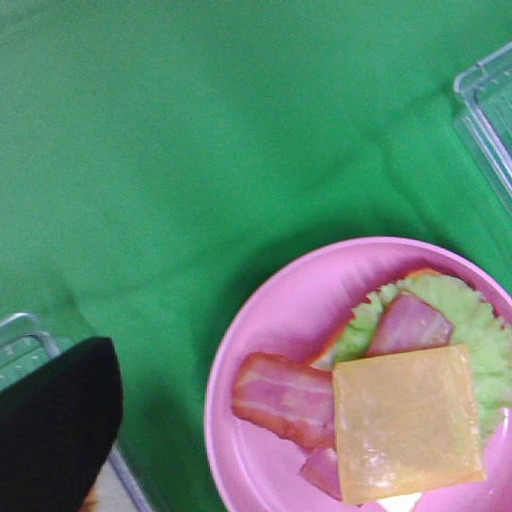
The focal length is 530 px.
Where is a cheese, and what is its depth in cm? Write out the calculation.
Pixel: (406, 421)
Edge pixels: (336, 434), (476, 415)
Apparent size = √((476 - 336)² + (434 - 415)²) = 141 px
Physical size ≈ 8.7 cm
Distance = focal length · physical size / apparent size = 530 · 8.7 / 141 = 32.7 cm
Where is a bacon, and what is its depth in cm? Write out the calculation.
Pixel: (283, 395)
Edge pixels: (235, 382), (333, 415)
Apparent size = √((333 - 235)² + (415 - 382)²) = 103 px
Physical size ≈ 6.2 cm
Distance = focal length · physical size / apparent size = 530 · 6.2 / 103 = 31.9 cm
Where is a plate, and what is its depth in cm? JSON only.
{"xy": [294, 312], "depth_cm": 33.0}
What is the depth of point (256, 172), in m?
0.340
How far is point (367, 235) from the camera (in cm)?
34.8
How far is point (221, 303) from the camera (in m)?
0.333
